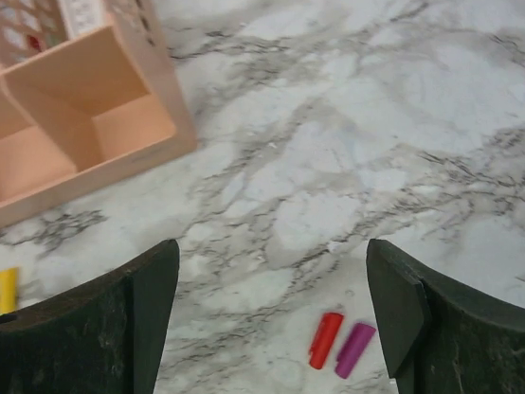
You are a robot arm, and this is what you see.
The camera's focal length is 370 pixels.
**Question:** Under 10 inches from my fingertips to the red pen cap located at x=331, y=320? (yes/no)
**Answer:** yes

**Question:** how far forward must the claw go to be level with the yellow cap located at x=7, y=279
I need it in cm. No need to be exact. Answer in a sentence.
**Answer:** Along the gripper's pointing direction, the yellow cap located at x=7, y=279 lies ahead of the fingertips by 7 centimetres.

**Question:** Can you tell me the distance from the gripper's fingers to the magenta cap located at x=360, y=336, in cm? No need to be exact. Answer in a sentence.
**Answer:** From the end effector fingertips to the magenta cap located at x=360, y=336 it is 15 centimetres.

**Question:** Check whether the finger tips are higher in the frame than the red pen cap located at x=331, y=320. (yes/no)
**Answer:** Yes.

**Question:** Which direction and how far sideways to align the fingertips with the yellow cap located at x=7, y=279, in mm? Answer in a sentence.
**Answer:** Centering the tool tip on the yellow cap located at x=7, y=279 calls for a sideways translation of 233 millimetres to the left.

